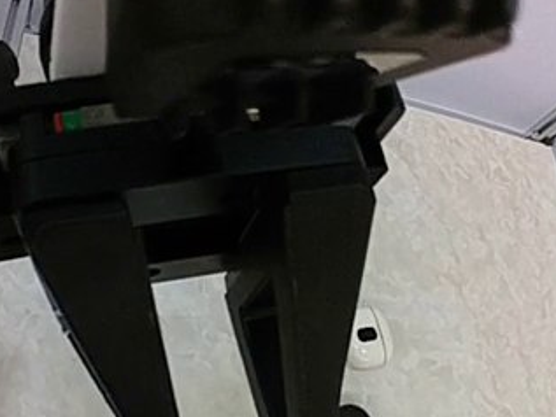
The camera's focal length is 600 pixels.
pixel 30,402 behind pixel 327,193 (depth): 26 cm
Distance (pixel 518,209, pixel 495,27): 72 cm
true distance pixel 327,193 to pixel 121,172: 4 cm
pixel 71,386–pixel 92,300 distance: 33 cm
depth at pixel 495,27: 4 cm
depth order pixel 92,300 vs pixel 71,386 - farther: pixel 71,386
